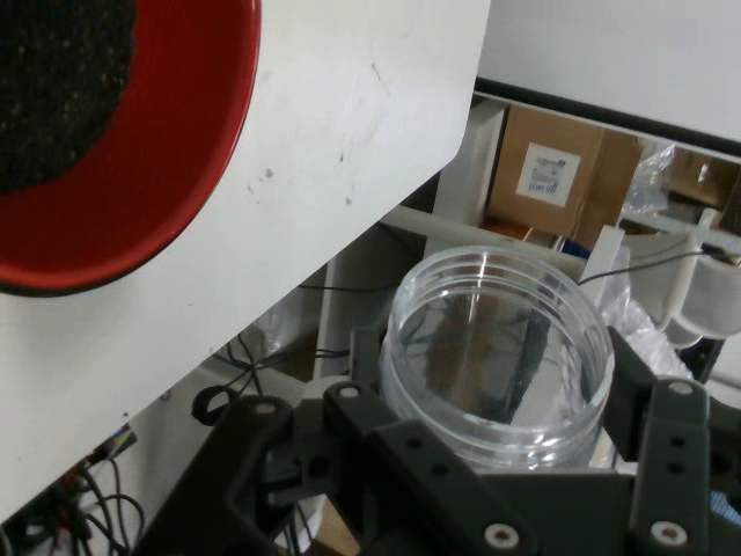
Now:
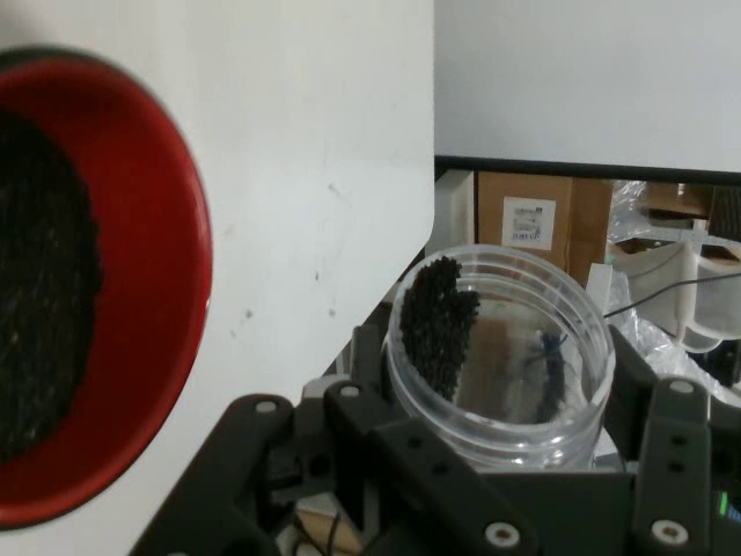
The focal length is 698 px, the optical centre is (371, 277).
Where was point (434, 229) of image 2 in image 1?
[453, 161]
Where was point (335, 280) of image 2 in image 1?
[357, 169]
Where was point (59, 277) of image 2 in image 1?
[95, 39]
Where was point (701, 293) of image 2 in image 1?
[693, 287]
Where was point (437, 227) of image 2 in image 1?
[456, 159]
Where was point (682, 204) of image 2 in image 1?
[700, 190]
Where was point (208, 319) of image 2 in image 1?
[230, 162]
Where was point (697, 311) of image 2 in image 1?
[686, 303]
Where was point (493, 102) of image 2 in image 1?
[543, 38]
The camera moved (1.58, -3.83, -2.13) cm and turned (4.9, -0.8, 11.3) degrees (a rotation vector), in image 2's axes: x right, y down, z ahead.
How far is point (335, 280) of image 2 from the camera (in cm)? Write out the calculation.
Same point in image 1: (357, 169)
Lens distortion: small
With the camera's turn undone = (357, 169) rotated by (-4.9, 0.8, -11.3) degrees = (352, 233)
Disparity in y = 233 - 280 = -47 px
Pixels from centre = 233 - 277 = -44 px
Depth = (focal length * move down - pixels from centre * move ahead) / disparity = (698 * (-3.83) - (-44) * (-2.13)) / (-47) = (-2673.34 - 93.72) / (-47) = -2767.06 / (-47) = 58.9 cm
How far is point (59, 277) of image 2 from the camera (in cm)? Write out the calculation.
Same point in image 1: (95, 39)
Lens distortion: small
With the camera's turn undone = (95, 39) rotated by (-4.9, 0.8, -11.3) degrees = (78, 160)
Disparity in y = 160 - 277 = -117 px
Pixels from centre = 160 - 277 = -117 px
Depth = (focal length * move down - pixels from centre * move ahead) / disparity = (698 * (-3.83) - (-117) * (-2.13)) / (-117) = (-2673.34 - 249.21) / (-117) = -2922.55 / (-117) = 25.0 cm
